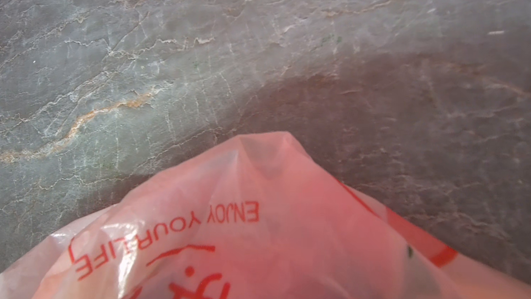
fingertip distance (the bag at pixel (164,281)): 1.2 inches
